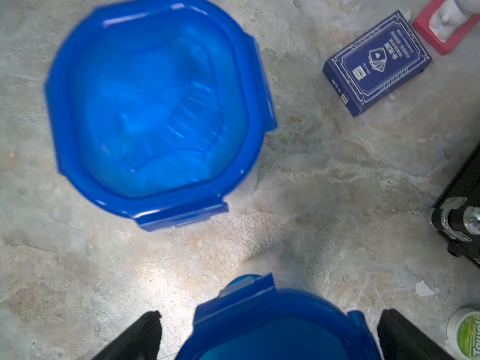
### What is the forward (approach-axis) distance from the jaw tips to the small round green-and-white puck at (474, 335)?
about 0.078m

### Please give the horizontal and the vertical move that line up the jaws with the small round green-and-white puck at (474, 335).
0.204m to the right, 0.125m down

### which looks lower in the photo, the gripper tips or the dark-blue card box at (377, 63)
the gripper tips

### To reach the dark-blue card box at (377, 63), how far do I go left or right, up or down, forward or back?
0.108m to the right, 0.099m up, 0.190m forward

